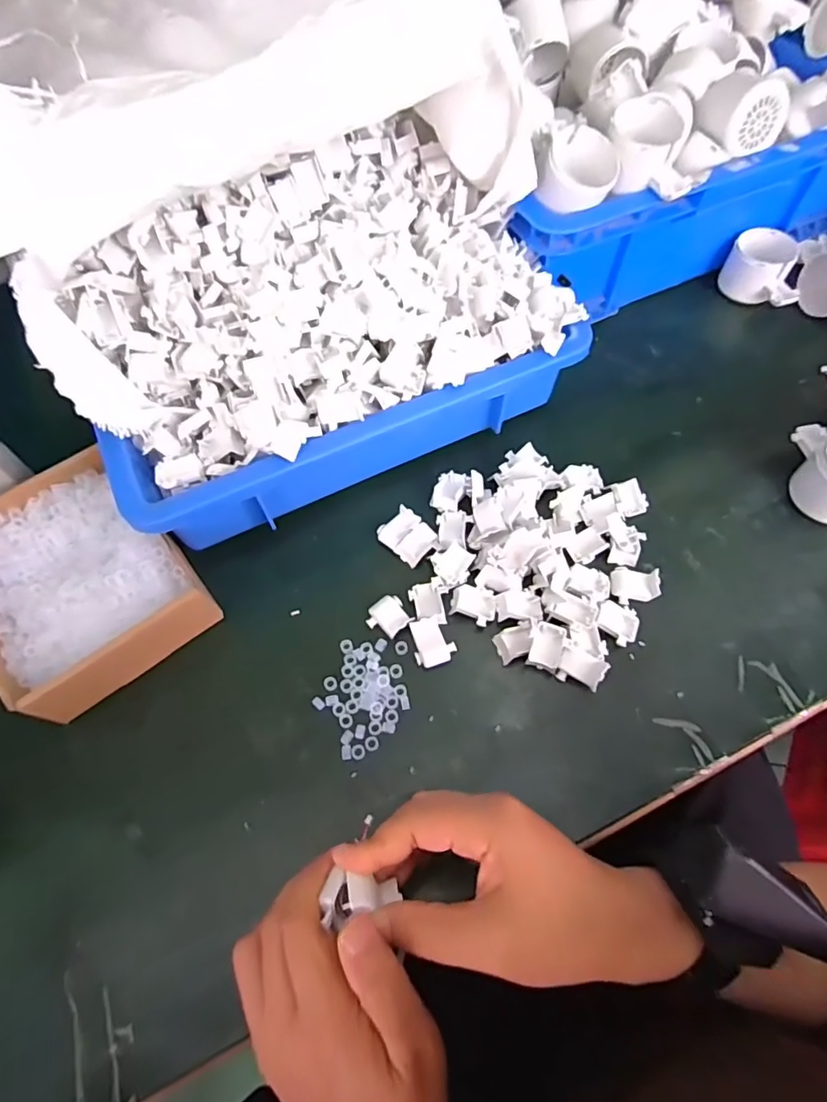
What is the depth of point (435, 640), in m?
0.385
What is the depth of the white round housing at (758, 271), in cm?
54.5
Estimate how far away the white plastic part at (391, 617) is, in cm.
40.0
